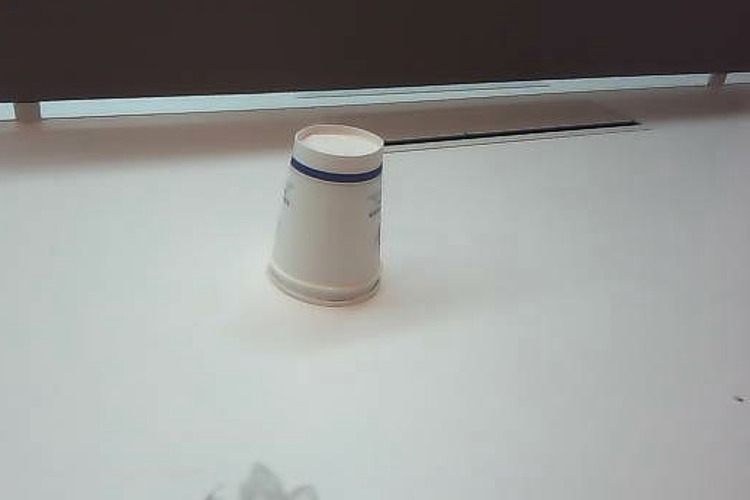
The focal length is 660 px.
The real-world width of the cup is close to 2.4 in.
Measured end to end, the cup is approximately 4.4 in.
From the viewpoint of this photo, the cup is 15.7 in away.
